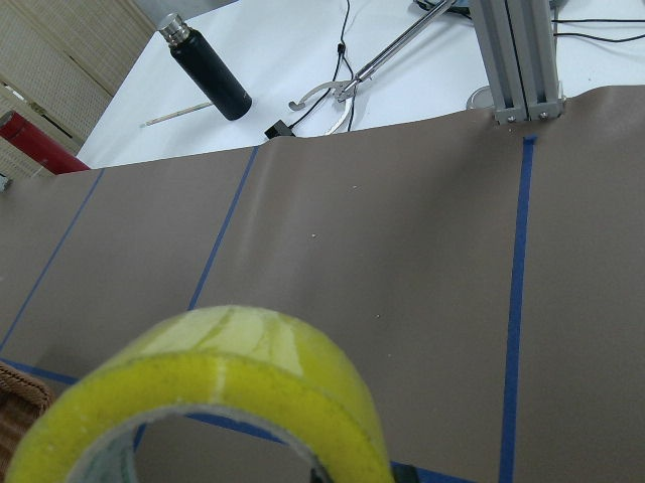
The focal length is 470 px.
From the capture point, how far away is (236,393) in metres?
0.108

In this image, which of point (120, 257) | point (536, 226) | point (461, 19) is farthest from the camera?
point (461, 19)

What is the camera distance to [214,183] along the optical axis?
72.7 cm

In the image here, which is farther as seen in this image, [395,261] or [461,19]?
[461,19]

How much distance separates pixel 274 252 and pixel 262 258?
19 millimetres

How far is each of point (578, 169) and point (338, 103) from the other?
496 millimetres

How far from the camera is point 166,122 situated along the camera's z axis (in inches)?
44.94

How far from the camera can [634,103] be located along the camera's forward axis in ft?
1.502

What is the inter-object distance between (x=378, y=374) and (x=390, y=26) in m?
0.724

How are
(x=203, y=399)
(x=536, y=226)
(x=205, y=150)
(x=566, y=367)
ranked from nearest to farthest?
1. (x=203, y=399)
2. (x=566, y=367)
3. (x=536, y=226)
4. (x=205, y=150)

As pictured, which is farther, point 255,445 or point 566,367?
point 255,445

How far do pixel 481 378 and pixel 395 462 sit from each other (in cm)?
10.1

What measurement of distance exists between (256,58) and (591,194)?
0.865 meters

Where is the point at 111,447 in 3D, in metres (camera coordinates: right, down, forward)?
(-0.053, 0.052, 0.115)

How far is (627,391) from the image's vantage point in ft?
1.120

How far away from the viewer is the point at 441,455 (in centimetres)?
37.7

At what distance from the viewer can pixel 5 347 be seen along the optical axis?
76.6cm

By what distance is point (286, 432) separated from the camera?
0.110m

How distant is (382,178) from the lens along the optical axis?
56.7 centimetres

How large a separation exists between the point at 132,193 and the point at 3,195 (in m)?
0.522

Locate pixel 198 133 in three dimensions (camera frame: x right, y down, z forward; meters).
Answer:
(-0.279, -0.239, 1.039)

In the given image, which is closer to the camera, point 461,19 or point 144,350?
point 144,350

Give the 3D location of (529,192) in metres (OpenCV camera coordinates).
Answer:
(0.206, -0.047, 0.463)
